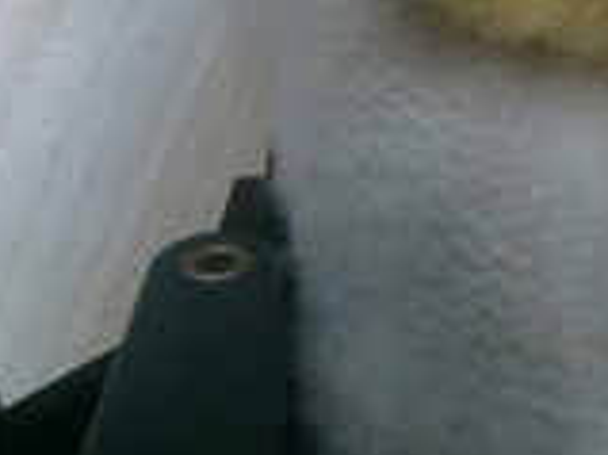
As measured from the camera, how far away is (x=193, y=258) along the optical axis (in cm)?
8.3

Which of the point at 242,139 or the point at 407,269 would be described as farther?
the point at 242,139

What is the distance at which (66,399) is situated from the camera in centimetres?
7.7

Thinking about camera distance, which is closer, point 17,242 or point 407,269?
point 407,269

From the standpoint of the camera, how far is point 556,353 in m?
0.064

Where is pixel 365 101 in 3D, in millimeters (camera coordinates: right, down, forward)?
(5, -11, 69)

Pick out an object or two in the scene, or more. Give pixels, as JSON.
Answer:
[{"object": "white fleece band", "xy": [521, 323]}]

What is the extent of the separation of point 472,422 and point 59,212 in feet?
0.310

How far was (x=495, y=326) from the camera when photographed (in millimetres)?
65

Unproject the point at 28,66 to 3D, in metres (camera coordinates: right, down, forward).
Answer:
(-0.047, -0.028, 0.148)

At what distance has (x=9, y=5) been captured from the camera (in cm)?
15.0

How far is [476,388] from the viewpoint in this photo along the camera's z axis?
66 mm

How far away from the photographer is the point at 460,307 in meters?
0.066

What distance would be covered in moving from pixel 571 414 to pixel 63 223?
0.100m

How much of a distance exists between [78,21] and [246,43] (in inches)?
1.18

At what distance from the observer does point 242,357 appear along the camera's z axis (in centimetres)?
6.9

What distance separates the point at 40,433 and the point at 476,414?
0.037 metres
